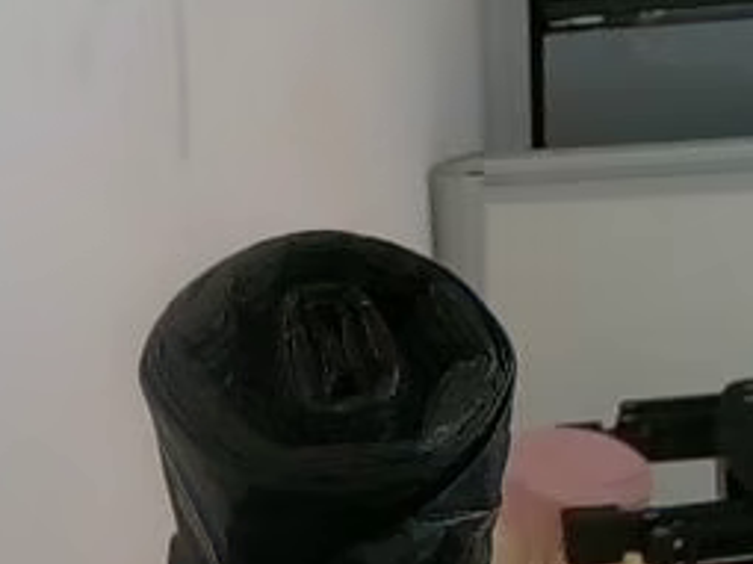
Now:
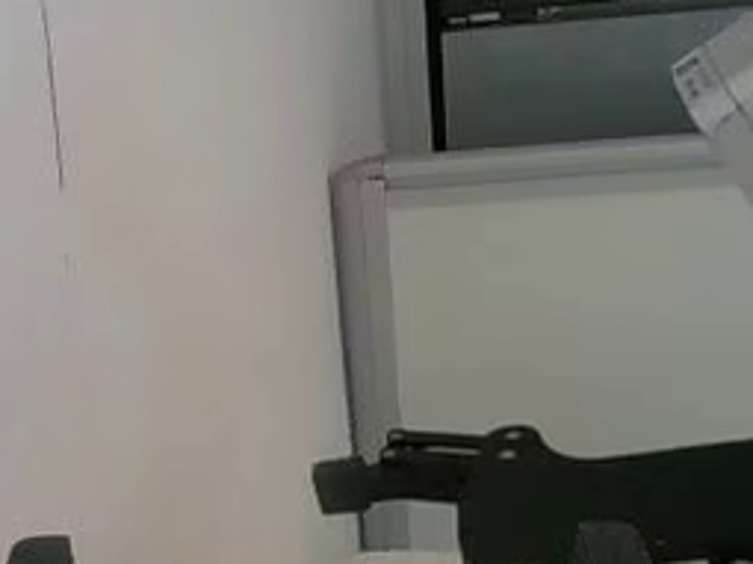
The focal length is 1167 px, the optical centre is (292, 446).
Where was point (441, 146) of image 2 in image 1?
[540, 144]
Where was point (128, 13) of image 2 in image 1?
[250, 6]
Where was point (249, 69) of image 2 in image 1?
[358, 64]
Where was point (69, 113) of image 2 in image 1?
[196, 98]
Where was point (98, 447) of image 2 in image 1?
hidden
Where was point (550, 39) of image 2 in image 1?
[653, 42]
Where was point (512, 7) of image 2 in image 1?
[615, 10]
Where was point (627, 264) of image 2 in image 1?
[724, 264]
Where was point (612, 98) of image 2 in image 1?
[715, 102]
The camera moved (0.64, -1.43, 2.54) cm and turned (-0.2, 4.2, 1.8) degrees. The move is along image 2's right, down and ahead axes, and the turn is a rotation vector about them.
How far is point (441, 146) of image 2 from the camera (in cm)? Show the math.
Match in image 1: (540, 144)
Lens distortion: small
With the camera's turn undone = (540, 144) rotated by (0.2, -4.2, -1.8) degrees = (442, 137)
Parallax in y = 137 − 146 = -9 px, too small to triangulate
Estimated depth ≈ 137.1 cm
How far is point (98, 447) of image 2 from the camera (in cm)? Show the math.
Match in image 1: hidden, so can't triangulate
Estimated depth ≈ 45.5 cm
